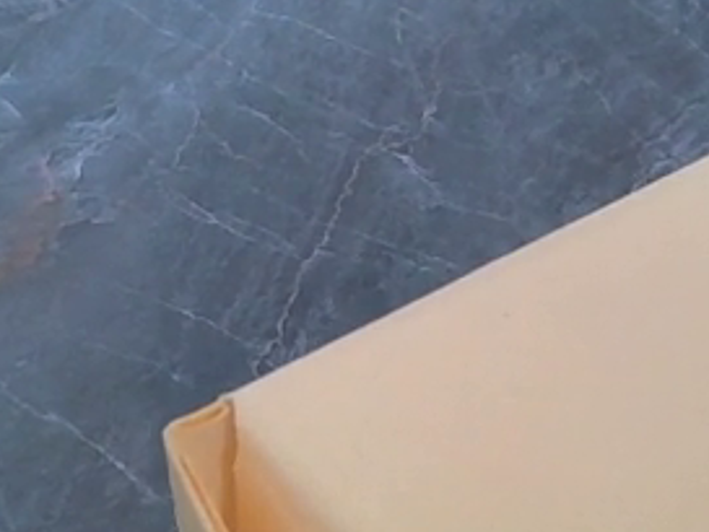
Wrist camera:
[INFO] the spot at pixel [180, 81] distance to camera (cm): 19.2
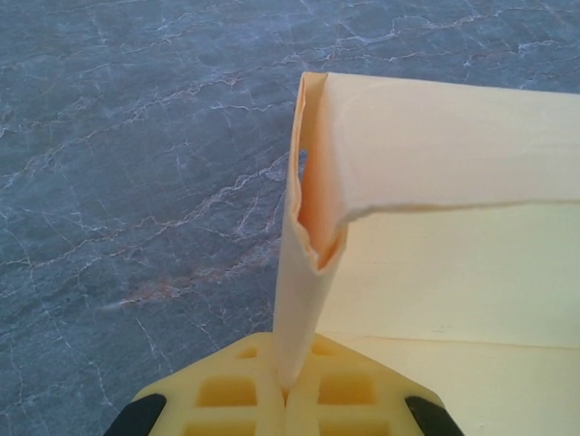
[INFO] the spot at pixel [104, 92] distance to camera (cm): 21.1
